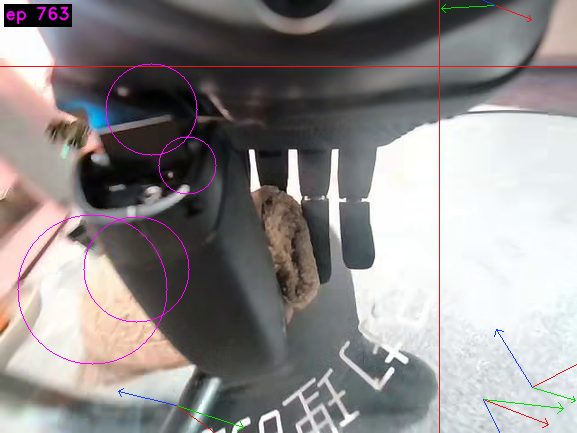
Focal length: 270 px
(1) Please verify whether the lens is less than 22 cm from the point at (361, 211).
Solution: Yes.
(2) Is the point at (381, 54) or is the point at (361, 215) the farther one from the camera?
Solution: point at (361, 215)
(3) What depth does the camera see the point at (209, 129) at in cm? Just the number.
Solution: 6
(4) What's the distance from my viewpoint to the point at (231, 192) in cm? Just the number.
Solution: 6
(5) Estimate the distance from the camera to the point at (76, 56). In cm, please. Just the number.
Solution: 5
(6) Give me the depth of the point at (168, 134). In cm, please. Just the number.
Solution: 6
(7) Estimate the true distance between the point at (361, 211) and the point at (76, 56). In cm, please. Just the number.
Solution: 11
